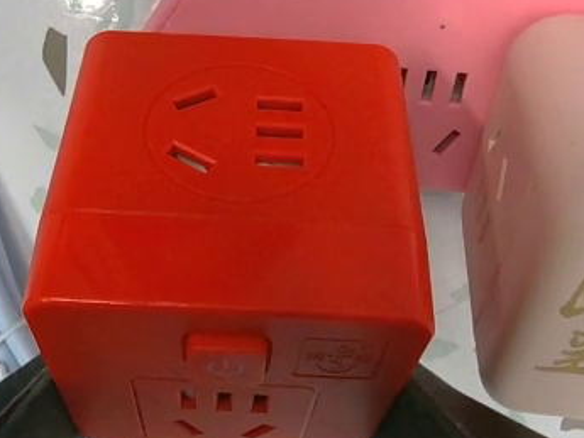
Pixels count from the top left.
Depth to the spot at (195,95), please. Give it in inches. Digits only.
4.4
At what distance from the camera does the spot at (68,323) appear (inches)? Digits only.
3.7
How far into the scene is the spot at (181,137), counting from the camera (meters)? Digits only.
0.107
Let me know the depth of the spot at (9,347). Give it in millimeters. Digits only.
194
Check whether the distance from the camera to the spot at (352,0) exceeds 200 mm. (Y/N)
N
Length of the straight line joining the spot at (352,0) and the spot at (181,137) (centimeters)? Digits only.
5.4
